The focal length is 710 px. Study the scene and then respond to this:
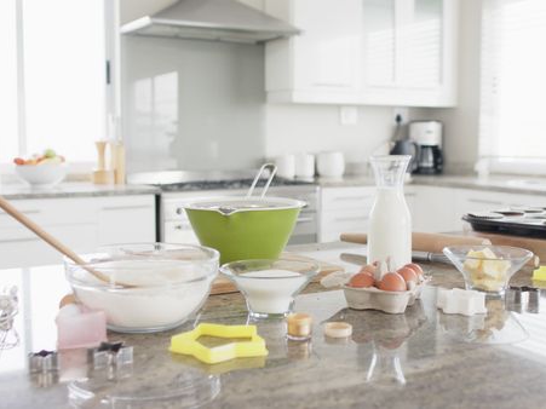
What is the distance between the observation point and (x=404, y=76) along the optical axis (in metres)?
4.71

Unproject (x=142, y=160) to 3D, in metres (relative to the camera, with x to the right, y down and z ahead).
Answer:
(-0.79, -0.27, 4.31)

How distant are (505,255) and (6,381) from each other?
0.96 metres

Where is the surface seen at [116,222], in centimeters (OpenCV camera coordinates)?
(-78, 9, 357)

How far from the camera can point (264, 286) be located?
45.7 inches

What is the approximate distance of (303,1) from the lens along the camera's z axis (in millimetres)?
4282

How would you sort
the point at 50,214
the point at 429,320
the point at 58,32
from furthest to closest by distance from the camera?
the point at 58,32
the point at 50,214
the point at 429,320

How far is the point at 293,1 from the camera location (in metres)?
4.24

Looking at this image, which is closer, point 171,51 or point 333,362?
point 333,362

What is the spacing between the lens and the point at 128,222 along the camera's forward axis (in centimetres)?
360

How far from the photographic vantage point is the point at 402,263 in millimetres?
1398

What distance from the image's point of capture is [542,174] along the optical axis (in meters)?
4.52

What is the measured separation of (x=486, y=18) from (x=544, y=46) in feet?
1.66

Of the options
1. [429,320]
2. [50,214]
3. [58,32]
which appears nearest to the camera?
[429,320]

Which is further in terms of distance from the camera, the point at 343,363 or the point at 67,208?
the point at 67,208

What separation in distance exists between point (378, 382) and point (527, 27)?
13.9 feet

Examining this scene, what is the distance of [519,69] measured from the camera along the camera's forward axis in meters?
4.67

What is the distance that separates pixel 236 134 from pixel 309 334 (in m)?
3.60

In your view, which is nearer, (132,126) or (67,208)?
(67,208)

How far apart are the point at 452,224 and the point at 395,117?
1.23 metres

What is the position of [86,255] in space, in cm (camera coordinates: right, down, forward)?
(-37, 10, 143)

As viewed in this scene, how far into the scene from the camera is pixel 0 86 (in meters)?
4.00

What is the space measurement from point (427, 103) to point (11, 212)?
13.5ft
